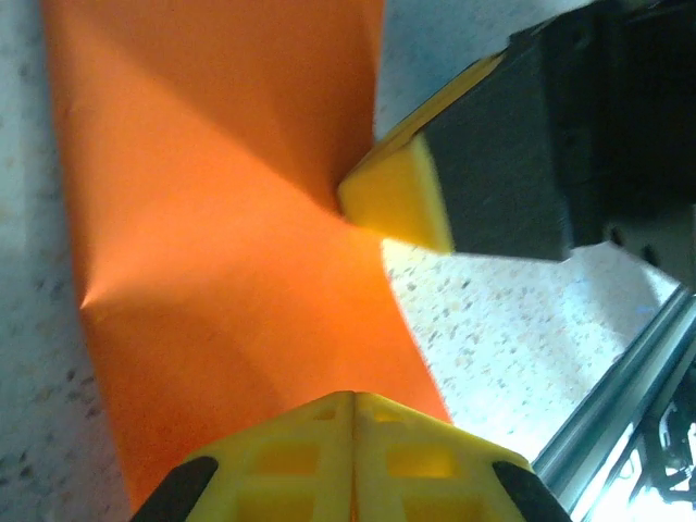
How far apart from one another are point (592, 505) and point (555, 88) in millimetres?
245

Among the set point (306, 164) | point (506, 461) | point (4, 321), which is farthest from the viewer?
point (306, 164)

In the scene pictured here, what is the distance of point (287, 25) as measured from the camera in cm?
13.2

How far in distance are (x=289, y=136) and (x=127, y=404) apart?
86 mm

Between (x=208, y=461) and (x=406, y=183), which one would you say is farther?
(x=406, y=183)

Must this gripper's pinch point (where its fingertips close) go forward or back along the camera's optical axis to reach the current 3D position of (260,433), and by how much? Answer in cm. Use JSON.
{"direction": "back", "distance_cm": 2.2}

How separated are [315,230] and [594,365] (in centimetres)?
21.4

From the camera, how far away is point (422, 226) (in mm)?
119

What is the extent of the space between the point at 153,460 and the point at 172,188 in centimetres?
6.6

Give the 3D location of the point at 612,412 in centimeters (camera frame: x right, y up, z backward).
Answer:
(17.4, -10.0, -27.6)

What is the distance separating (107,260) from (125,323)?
0.050 ft

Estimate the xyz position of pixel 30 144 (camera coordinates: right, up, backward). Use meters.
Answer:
(-0.068, 0.025, -0.090)

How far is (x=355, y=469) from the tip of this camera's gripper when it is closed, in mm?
30

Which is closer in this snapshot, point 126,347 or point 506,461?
point 506,461

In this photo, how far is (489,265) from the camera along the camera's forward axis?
0.639 ft

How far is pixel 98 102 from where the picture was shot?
0.318ft

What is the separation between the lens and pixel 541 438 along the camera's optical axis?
0.700 feet

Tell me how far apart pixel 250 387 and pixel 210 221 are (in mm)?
47

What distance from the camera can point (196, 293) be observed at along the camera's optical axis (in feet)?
0.36

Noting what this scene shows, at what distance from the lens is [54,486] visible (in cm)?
8.9

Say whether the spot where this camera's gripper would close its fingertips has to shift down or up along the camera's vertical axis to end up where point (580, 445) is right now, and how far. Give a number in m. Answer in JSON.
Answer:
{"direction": "down", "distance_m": 0.072}

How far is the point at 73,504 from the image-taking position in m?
0.09

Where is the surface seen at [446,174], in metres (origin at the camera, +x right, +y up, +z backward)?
(0.026, 0.023, -0.112)

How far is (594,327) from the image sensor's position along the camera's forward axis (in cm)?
26.0

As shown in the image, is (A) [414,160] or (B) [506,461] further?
(A) [414,160]

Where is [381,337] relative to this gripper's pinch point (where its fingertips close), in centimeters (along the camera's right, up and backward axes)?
(1.0, 0.7, -5.7)

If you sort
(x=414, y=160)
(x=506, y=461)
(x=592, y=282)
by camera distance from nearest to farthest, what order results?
1. (x=506, y=461)
2. (x=414, y=160)
3. (x=592, y=282)
